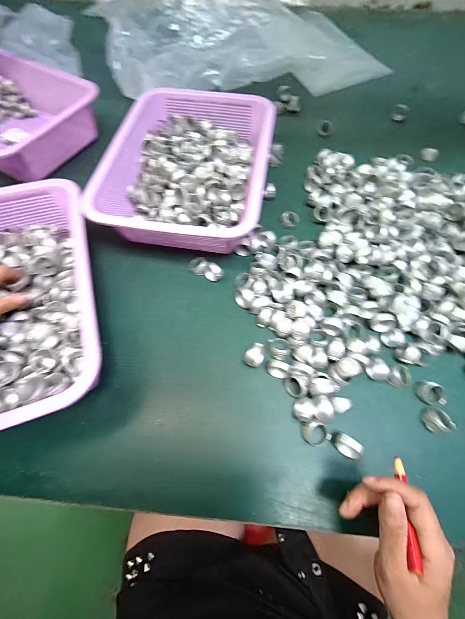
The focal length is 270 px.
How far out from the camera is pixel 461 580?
0.76 metres

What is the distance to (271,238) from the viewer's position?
391 millimetres

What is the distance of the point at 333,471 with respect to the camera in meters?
0.28

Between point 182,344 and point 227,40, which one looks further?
point 227,40

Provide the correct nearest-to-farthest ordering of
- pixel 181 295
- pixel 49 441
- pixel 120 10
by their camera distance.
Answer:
pixel 49 441, pixel 181 295, pixel 120 10

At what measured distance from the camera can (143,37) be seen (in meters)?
0.63

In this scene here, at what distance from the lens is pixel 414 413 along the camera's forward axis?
297 millimetres

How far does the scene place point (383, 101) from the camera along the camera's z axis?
57.1 centimetres

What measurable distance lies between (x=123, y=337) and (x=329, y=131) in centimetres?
53.2

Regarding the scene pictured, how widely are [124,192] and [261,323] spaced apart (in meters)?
0.28

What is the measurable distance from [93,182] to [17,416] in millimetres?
288

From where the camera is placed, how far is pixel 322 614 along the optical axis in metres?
0.30

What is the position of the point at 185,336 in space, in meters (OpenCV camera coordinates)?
(-0.059, 0.035, 0.339)

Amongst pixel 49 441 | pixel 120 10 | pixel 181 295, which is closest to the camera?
pixel 49 441

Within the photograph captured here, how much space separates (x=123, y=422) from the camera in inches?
11.63

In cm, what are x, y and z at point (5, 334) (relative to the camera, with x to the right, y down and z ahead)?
(-26.8, 2.9, 31.5)

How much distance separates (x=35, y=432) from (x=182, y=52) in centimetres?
83.4

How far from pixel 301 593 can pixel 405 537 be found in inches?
8.25

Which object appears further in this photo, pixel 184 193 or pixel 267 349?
pixel 184 193

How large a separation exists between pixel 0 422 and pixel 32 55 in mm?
808

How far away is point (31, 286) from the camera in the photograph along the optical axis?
0.34m

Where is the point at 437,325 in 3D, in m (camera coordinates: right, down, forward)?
(0.243, 0.019, 0.315)
